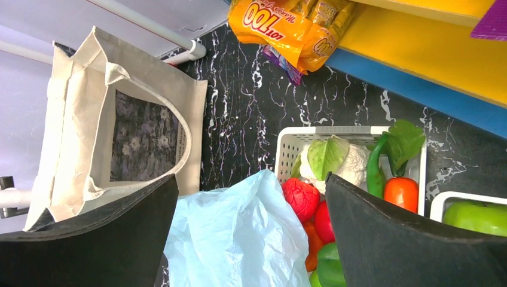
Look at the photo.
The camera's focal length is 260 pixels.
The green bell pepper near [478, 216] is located 29.1 cm from the end effector's fingertips.
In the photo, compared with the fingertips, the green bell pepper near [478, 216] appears lower.
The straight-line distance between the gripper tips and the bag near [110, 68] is 37.6 cm.
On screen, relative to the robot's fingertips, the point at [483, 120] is higher.
